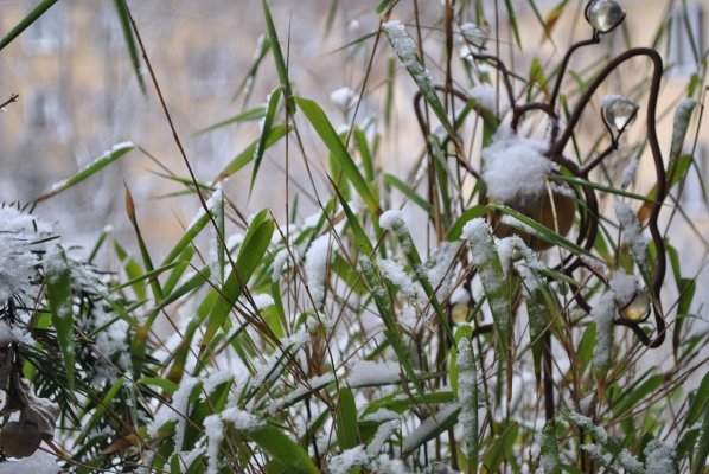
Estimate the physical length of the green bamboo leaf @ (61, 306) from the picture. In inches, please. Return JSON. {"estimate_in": 4}
